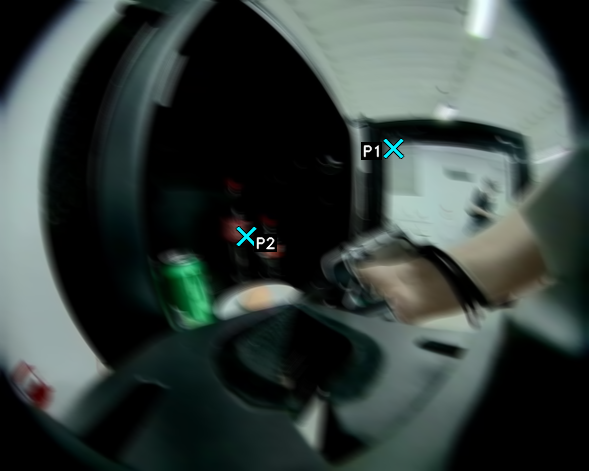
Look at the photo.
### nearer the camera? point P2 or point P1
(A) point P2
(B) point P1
A

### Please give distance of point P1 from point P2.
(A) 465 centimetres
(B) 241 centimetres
A

